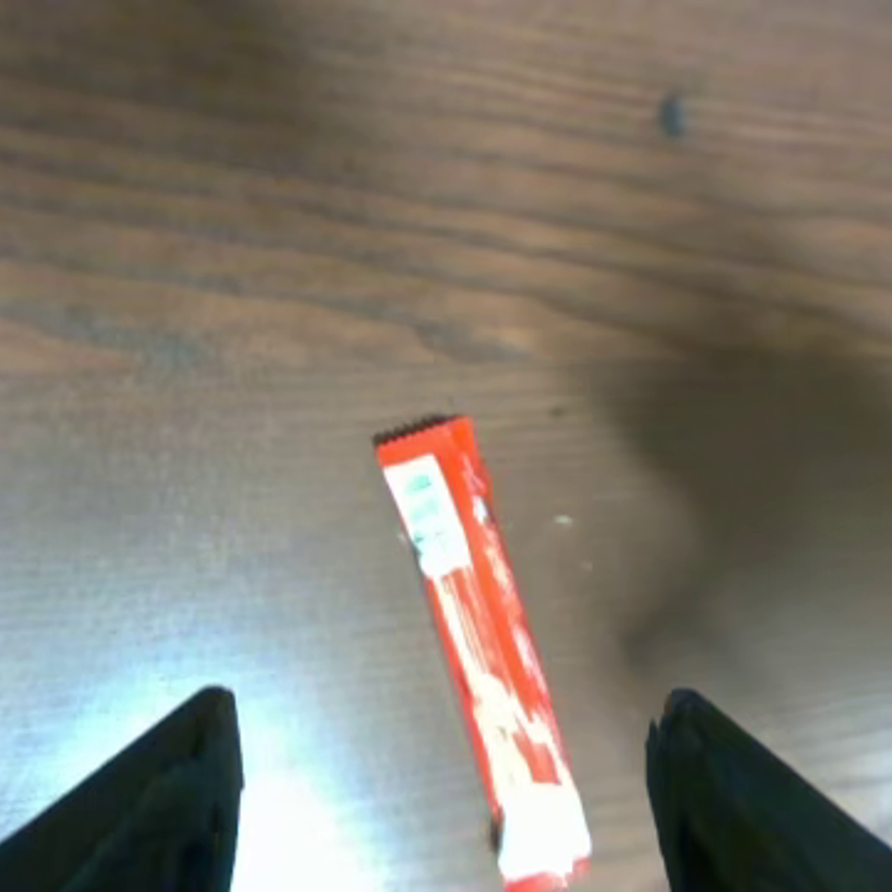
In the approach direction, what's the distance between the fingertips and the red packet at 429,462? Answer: about 149 millimeters
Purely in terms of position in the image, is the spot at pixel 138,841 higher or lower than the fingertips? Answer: lower
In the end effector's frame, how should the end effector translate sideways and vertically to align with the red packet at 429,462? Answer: left by 2 millimeters and down by 42 millimeters
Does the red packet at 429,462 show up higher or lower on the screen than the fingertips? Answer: higher
